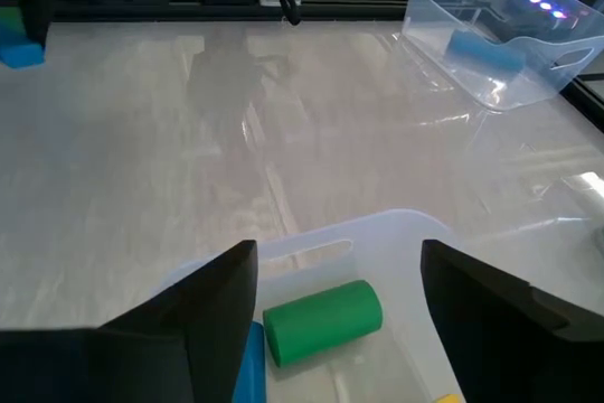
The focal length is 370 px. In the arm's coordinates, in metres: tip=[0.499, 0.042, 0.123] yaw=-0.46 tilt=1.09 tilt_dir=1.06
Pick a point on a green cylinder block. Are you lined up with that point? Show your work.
Green cylinder block: at (321, 320)
Where the gripper would land if lowered vertically: (299, 379)
Error right in the picture: about 0.009 m
Error up in the picture: about 0.020 m
Picture right, in the arm's axes = (cos(yaw), sin(yaw)) = (cos(-0.46), sin(-0.46)) = (0.896, -0.444)
Picture up, in the arm's axes = (-sin(yaw), cos(yaw)) = (0.444, 0.896)
Move = error right * picture right + error up * picture up = 0.009 * (0.896, -0.444) + 0.020 * (0.444, 0.896) = (0.017, 0.014) m
Target = tip + move = (0.499, 0.042) + (0.017, 0.014) = (0.516, 0.056) m
Distance to move = sqrt(0.017^2 + 0.014^2) = 0.022 m
Lined up (within 0.02 m)? 0.022 >= 0.02, so no
